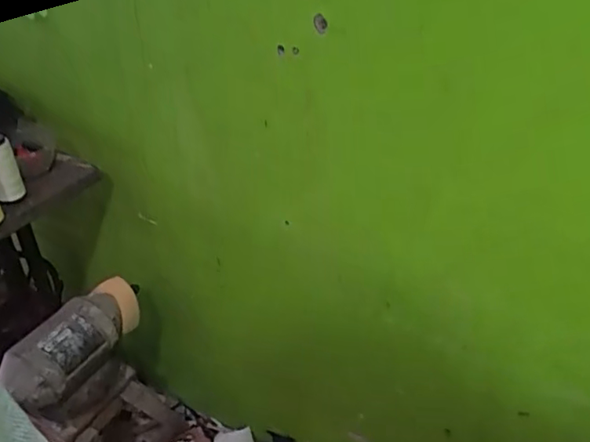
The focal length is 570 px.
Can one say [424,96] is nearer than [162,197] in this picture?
Yes

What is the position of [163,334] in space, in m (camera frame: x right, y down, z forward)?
(-0.320, 0.277, 1.416)

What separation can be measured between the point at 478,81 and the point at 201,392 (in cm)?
109.7

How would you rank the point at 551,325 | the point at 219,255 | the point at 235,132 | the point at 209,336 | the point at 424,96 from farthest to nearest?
the point at 209,336 → the point at 219,255 → the point at 235,132 → the point at 551,325 → the point at 424,96

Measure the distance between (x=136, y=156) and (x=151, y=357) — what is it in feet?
1.924

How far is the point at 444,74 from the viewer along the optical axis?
25.10 inches

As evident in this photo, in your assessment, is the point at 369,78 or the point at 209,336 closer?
the point at 369,78

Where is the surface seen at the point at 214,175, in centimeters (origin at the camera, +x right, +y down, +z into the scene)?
(-15.3, -8.6, 110.0)

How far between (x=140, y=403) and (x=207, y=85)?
0.721 m

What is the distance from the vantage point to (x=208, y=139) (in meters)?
1.053

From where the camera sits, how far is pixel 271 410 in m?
1.353

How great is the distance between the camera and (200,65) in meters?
0.946

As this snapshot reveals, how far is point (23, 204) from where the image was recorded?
1.041m

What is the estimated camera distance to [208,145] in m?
1.062

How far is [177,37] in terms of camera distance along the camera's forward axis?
0.915m

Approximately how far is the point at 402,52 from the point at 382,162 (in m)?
0.287

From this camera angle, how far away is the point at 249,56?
2.842 ft

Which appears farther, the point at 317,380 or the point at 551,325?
the point at 317,380

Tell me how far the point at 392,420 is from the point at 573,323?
0.487 meters

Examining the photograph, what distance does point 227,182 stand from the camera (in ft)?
3.585

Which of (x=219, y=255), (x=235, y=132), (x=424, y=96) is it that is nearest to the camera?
(x=424, y=96)

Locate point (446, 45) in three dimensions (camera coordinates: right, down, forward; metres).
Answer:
(0.152, -0.176, 0.566)

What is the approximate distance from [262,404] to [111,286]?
0.453m
